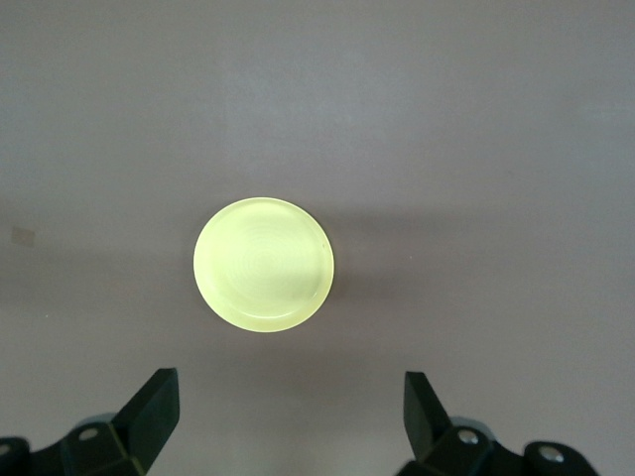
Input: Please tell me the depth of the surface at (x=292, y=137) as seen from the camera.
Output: 19.3 inches
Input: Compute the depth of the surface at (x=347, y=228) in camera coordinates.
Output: 20.3 inches
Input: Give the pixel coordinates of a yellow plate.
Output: (x=264, y=264)
